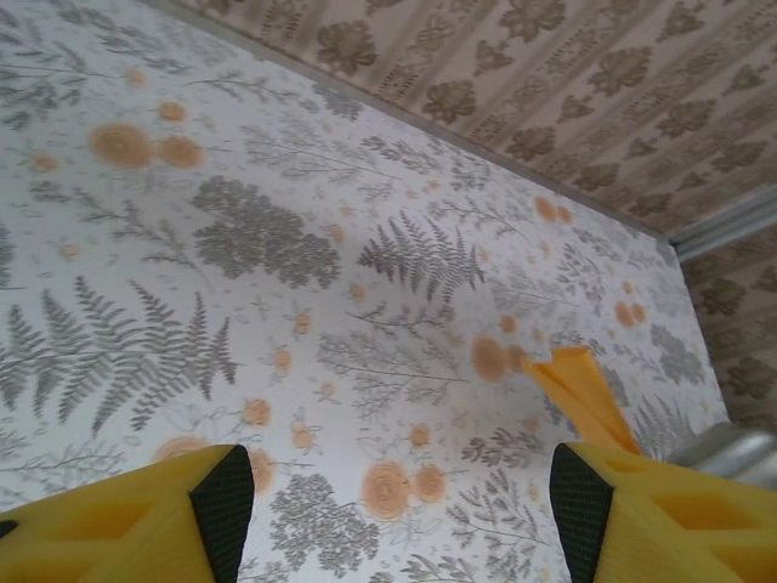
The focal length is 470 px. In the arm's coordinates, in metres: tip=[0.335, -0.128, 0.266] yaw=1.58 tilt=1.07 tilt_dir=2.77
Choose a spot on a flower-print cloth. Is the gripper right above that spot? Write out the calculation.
Flower-print cloth: at (247, 260)
Spot straight below the gripper: (166, 523)
Error right in the image ≈ 0.021 m
Error up in the image ≈ 0.187 m
Image right, in the arm's axes = (cos(yaw), sin(yaw)) = (cos(1.58), sin(1.58)) = (-0.009, 1.000)
Image up, in the arm's axes = (-sin(yaw), cos(yaw)) = (-1.000, -0.009)
Move = error right * image right + error up * image up = 0.021 * (-0.009, 1.000) + 0.187 * (-1.000, -0.009) = (-0.187, 0.019) m
Goal = tip + move = (0.335, -0.128) + (-0.187, 0.019) = (0.148, -0.109) m
Distance to move = sqrt((-0.187)^2 + 0.019^2) = 0.188 m
Lined up (within 0.02 m)? 0.188 >= 0.02, so no
